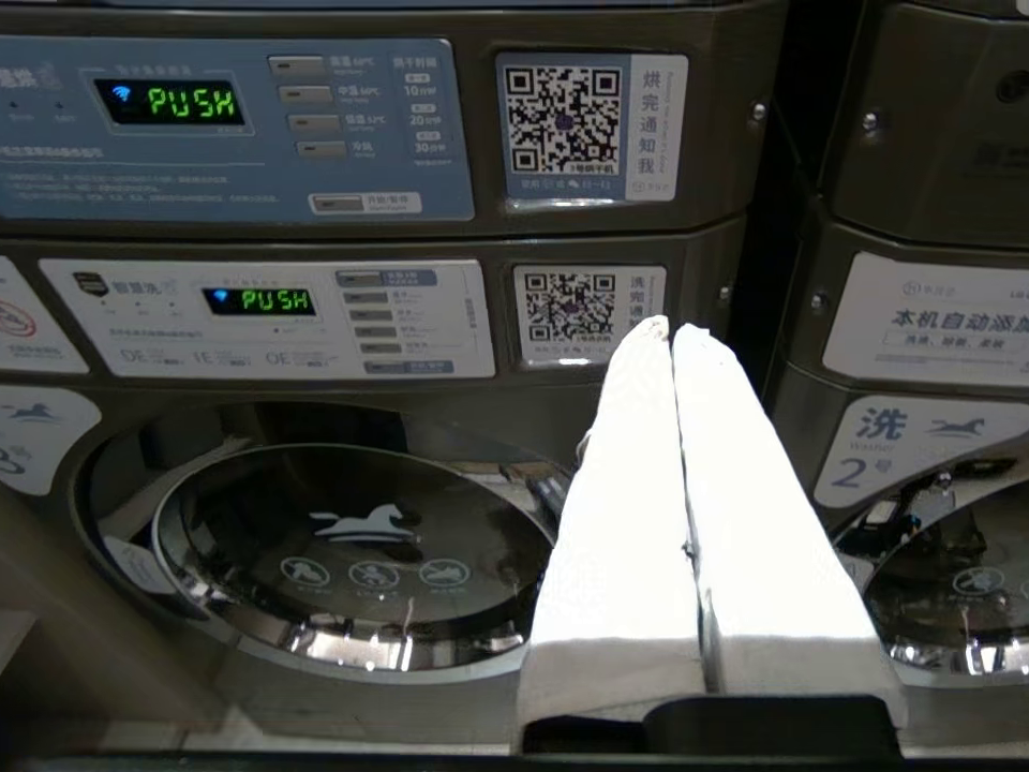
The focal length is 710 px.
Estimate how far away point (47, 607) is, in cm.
82.0
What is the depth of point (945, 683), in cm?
90.8
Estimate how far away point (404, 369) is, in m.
0.507
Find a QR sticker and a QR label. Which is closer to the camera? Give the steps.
QR sticker: at (565, 108), depth ≈ 37.7 cm
QR label: at (584, 301), depth ≈ 47.7 cm
Comparison: 37.7 < 47.7
Closer to the camera: QR sticker
